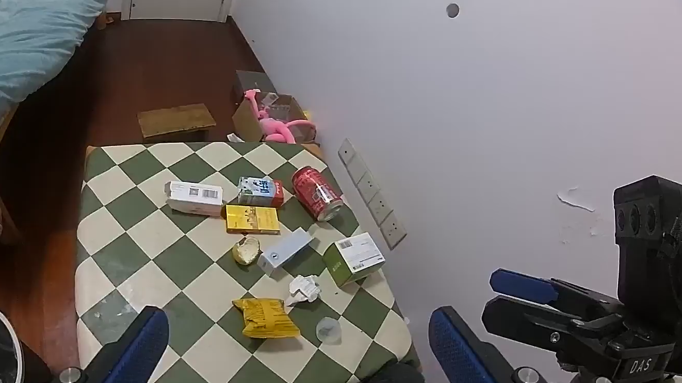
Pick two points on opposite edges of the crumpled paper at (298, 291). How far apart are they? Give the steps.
Physical size ≈ 5.2 cm
Endpoints: (288, 296), (317, 283)
Apparent size = √((317 − 288)² + (296 − 283)²) = 32 px
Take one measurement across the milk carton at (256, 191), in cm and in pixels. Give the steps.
Physical size ≈ 8.8 cm
Endpoints: (238, 190), (283, 193)
Apparent size = √((283 − 238)² + (193 − 190)²) = 45 px
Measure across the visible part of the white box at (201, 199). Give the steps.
Physical size ≈ 10.5 cm
Endpoints: (165, 194), (223, 202)
Apparent size = √((223 − 165)² + (202 − 194)²) = 59 px
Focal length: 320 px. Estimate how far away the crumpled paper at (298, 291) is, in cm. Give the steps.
Distance = focal length × physical size ÷ apparent size = 320 × 5.2 ÷ 32 = 52.0 cm
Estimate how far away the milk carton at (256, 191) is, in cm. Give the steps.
Distance = focal length × physical size ÷ apparent size = 320 × 8.8 ÷ 45 = 62.6 cm
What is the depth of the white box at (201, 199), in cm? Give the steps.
Distance = focal length × physical size ÷ apparent size = 320 × 10.5 ÷ 59 = 56.9 cm
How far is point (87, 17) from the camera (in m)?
0.996
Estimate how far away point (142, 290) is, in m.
0.438
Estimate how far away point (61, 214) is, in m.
0.863
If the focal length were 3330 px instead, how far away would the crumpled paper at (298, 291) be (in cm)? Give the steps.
Distance = focal length × physical size ÷ apparent size = 3330 × 5.2 ÷ 32 = 541.1 cm
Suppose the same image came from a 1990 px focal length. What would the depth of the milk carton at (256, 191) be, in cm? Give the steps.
Distance = focal length × physical size ÷ apparent size = 1990 × 8.8 ÷ 45 = 389.2 cm
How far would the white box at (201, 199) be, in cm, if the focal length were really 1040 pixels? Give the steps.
Distance = focal length × physical size ÷ apparent size = 1040 × 10.5 ÷ 59 = 185.1 cm
